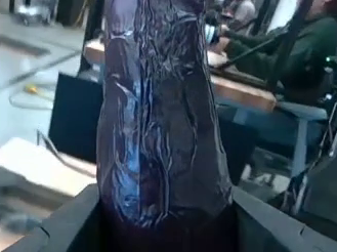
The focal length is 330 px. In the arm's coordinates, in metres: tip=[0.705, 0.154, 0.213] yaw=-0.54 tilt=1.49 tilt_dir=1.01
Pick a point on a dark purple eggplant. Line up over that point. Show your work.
Dark purple eggplant: pixel (162, 131)
Spot straight below the gripper: (164, 202)
Gap right in the image ~ -0.009 m
Gap up in the image ~ -0.012 m, ignoring height (the point only appears above the landing spot because of the viewpoint)
Image right, in the arm's axes = (cos(yaw), sin(yaw)) = (cos(-0.54), sin(-0.54)) = (0.858, -0.514)
Image up, in the arm's axes = (-sin(yaw), cos(yaw)) = (0.514, 0.858)
Move = gap right * image right + gap up * image up = -0.009 * (0.858, -0.514) + (-0.012) * (0.514, 0.858) = (-0.014, -0.006) m
Goal = tip + move = (0.705, 0.154) + (-0.014, -0.006) = (0.691, 0.148) m
Distance to move = sqrt((-0.014)**2 + (-0.006)**2) = 0.015 m
Lined up already (within 0.02 m)? 0.015 < 0.02, so yes
